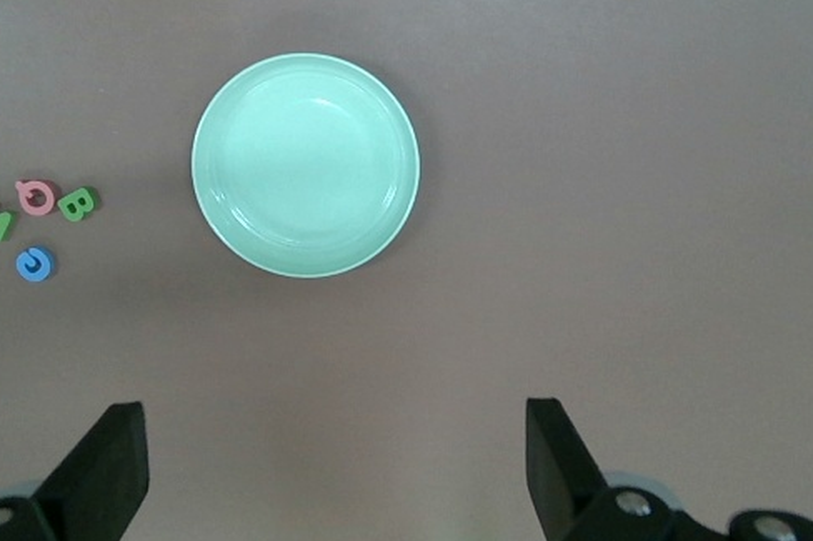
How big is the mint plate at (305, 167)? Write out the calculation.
True size ~ 19.9 cm
Edges: (190, 165), (420, 165)
Apparent size = 420 - 190 = 230 px
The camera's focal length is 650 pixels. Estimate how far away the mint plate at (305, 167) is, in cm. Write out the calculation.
Distance = focal length * true size / apparent size = 650 * 19.9 / 230 = 56.2 cm
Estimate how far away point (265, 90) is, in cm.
56.9
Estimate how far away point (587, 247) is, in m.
0.60
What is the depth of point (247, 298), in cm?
60.8
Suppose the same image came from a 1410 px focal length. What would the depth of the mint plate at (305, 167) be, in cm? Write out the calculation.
Distance = focal length * true size / apparent size = 1410 * 19.9 / 230 = 122.0 cm
